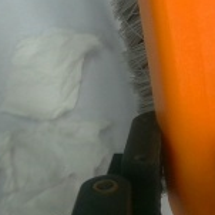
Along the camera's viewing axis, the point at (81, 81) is 6.9 inches out.
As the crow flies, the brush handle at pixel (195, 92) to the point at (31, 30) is 4.9 inches.
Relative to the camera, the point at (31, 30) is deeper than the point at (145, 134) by 3.6 inches.
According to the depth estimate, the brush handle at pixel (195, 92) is 3.2 inches from the camera.
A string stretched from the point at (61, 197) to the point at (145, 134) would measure 3.6 inches.
